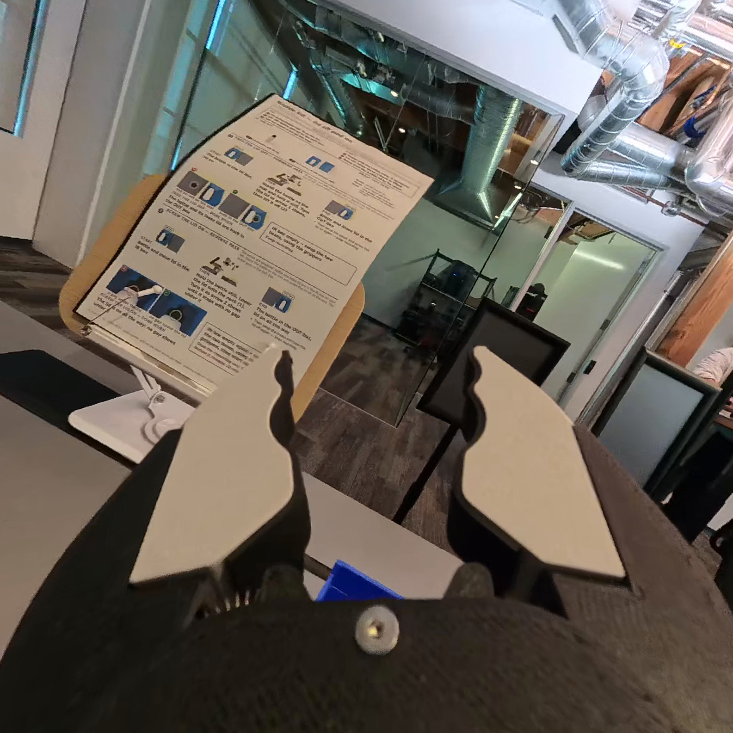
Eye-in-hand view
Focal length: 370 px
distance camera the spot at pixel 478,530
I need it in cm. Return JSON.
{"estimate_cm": 6.8}
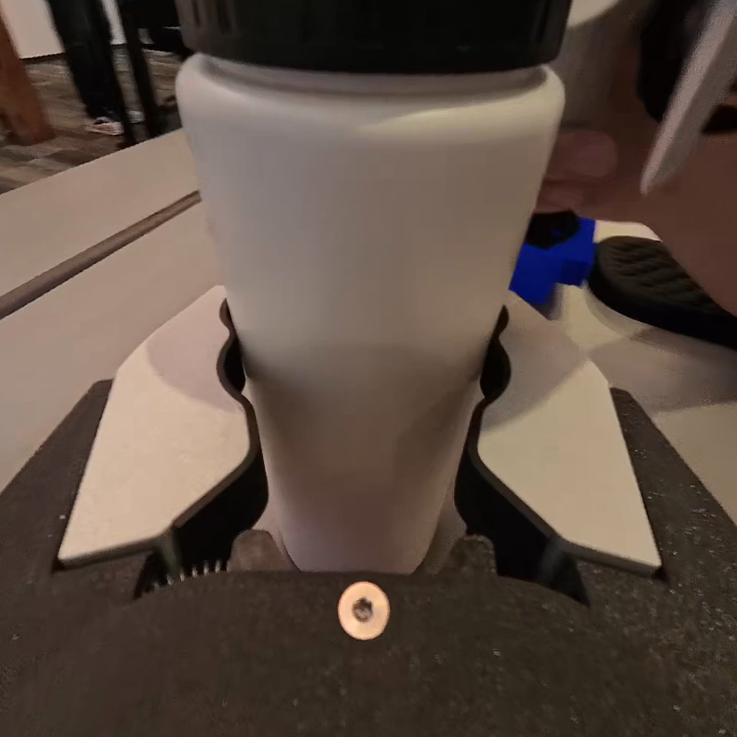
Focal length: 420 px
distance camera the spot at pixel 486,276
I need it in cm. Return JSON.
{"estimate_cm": 7.7}
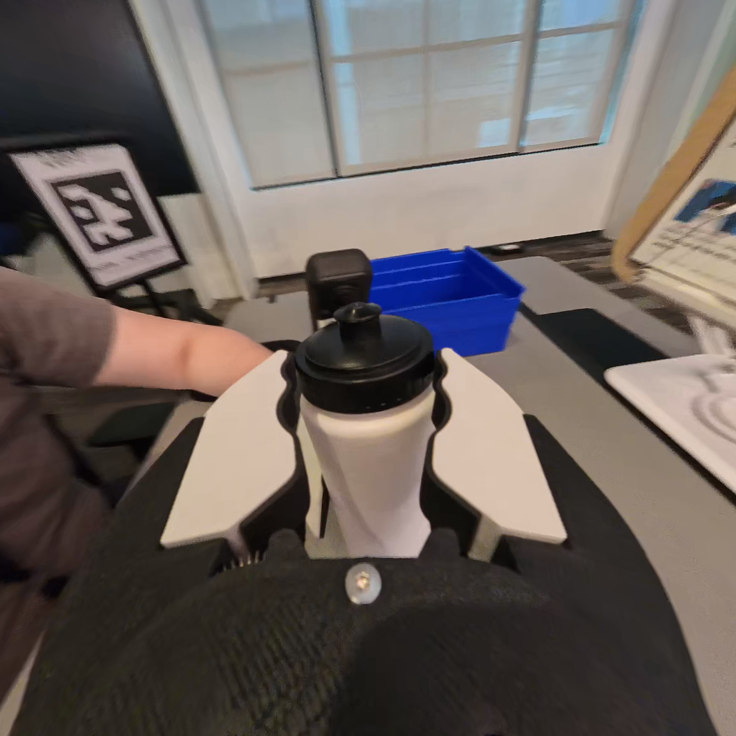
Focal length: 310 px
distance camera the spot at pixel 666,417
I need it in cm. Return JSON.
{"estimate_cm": 33.6}
